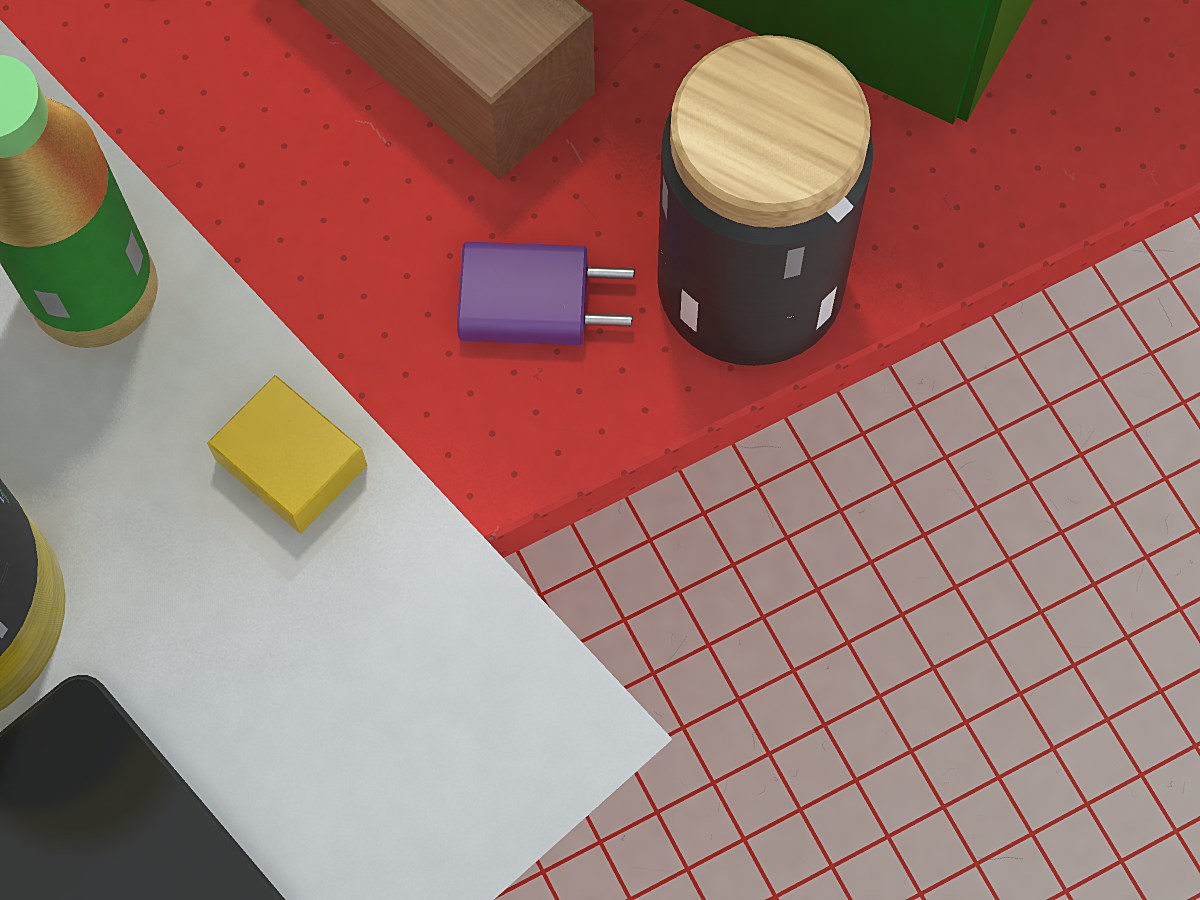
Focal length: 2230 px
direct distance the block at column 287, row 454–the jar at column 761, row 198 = 200 millimeters
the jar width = 67 millimeters
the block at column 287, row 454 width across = 46 millimeters
